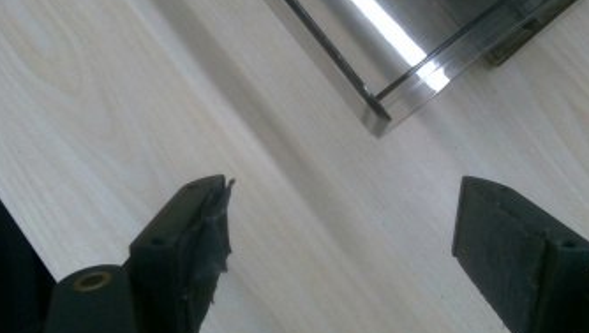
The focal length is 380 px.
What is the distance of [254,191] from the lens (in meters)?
0.188

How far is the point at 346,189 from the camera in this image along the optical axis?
0.610ft

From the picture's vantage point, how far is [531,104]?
0.187 metres

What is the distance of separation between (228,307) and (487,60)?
0.579 ft

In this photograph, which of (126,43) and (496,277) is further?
(126,43)

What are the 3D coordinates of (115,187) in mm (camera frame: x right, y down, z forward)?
(-88, 11, 191)

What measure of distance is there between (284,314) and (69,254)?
0.109 m

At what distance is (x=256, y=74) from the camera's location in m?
0.195

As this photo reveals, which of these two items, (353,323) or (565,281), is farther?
(353,323)

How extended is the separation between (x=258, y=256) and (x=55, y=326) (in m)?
0.130

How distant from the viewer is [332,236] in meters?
0.183

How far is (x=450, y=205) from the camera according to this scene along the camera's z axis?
183 mm

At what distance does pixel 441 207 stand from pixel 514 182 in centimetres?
3.8

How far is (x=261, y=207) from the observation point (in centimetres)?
18.7

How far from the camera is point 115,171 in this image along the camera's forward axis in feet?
0.631

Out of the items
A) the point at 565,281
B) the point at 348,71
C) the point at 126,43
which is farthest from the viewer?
the point at 126,43

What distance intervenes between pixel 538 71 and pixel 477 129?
0.144 feet

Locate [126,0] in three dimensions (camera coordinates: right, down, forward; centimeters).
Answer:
(-8.8, -8.7, 20.4)

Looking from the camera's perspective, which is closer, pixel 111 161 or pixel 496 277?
pixel 496 277

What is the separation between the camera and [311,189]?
7.35 inches

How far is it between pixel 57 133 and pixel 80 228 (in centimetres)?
5.0

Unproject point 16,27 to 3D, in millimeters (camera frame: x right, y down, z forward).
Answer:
(-145, -73, 205)

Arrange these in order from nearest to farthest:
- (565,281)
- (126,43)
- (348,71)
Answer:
(565,281), (348,71), (126,43)
